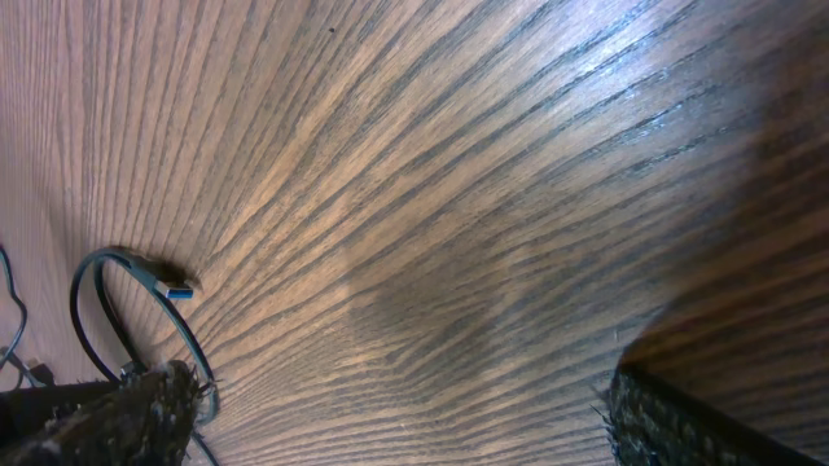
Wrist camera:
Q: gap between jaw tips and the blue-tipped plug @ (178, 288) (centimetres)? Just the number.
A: 16.3
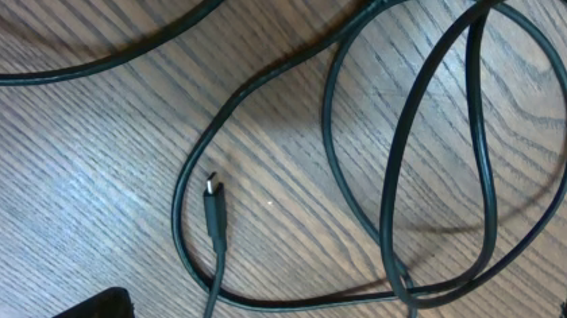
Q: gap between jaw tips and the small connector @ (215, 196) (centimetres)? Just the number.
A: 12.2
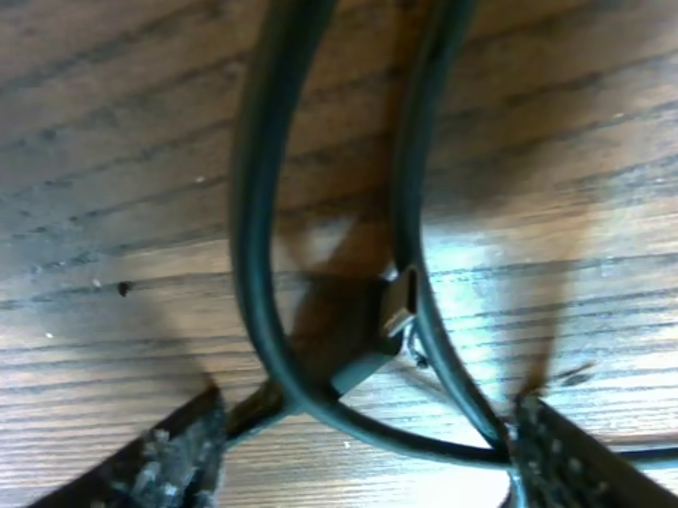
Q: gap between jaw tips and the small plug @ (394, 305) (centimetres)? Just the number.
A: 3.6
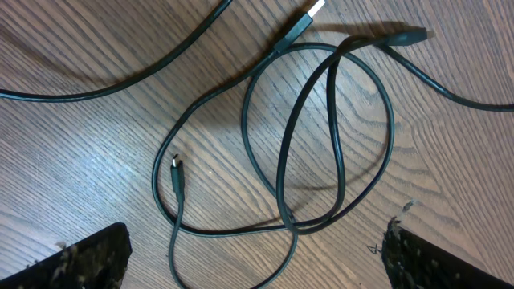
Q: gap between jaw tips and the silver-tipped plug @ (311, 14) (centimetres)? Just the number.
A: 13.4
